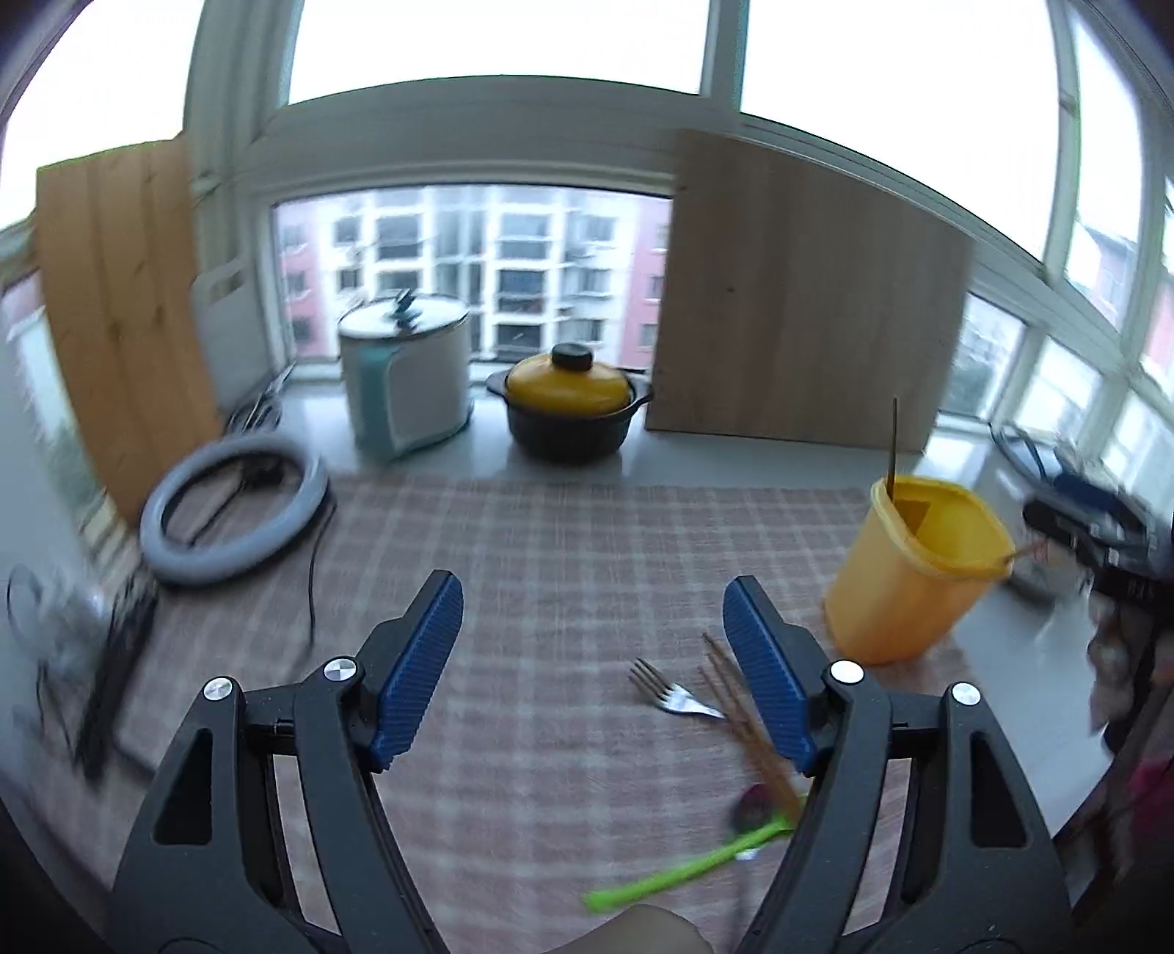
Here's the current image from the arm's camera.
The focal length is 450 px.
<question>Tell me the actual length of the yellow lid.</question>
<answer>approximately 14.3 centimetres</answer>
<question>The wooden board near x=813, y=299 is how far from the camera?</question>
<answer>approximately 53.5 centimetres</answer>
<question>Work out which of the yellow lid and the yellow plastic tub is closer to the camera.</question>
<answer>the yellow plastic tub</answer>
